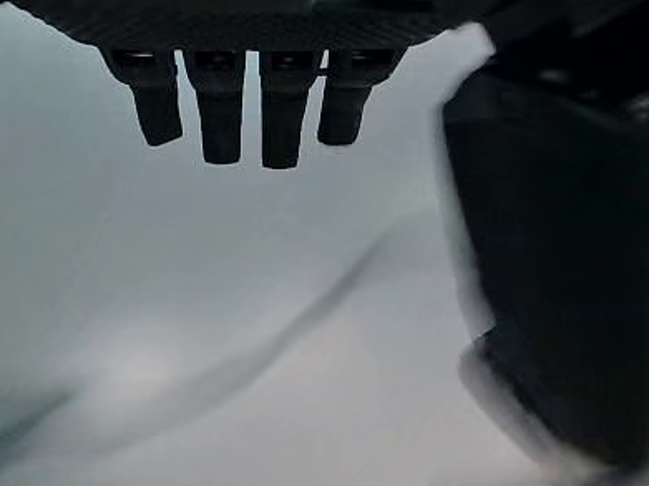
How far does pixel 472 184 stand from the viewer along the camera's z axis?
87 mm

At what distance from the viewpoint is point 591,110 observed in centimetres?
6.6

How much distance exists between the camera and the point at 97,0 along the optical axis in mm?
58

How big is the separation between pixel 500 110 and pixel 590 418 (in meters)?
0.063

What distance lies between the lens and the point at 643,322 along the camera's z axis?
86 mm

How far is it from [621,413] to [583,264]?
33 millimetres

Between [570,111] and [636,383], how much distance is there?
0.051 metres

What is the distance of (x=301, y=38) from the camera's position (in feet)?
0.243

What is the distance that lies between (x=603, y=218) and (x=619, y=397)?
37 millimetres

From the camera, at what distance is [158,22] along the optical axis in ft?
0.214

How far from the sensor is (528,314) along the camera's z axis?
0.311ft

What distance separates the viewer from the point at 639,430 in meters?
0.101

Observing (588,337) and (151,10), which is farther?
(588,337)

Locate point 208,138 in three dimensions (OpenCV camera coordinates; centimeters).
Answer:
(-3.8, -3.4, 16.0)

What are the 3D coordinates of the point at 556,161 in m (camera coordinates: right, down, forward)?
(0.032, -0.011, 0.073)

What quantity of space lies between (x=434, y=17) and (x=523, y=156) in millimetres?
23

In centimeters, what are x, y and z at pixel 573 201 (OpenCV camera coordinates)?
(3.5, -0.6, 7.6)

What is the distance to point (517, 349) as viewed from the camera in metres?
0.104
